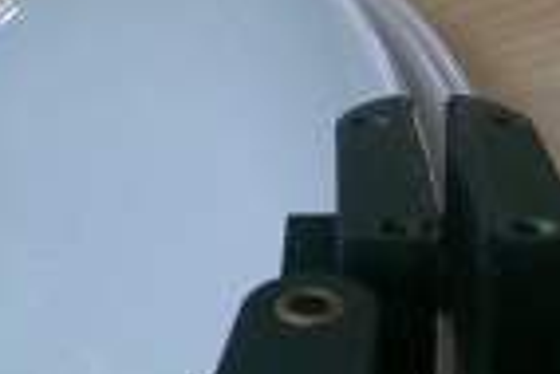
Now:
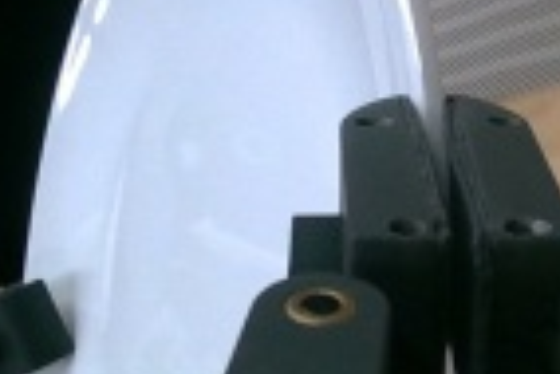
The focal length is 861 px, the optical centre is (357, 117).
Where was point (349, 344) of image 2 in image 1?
on the gripper
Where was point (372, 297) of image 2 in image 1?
on the gripper
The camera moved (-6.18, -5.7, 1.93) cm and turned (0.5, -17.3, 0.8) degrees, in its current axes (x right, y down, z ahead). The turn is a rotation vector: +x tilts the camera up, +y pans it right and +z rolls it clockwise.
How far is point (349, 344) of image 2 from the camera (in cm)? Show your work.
In image 1: it moves with the camera, so can't triangulate
Depth by eye: about 6.4 cm
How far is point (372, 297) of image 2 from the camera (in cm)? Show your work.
In image 1: it moves with the camera, so can't triangulate
Depth by eye: about 6.9 cm
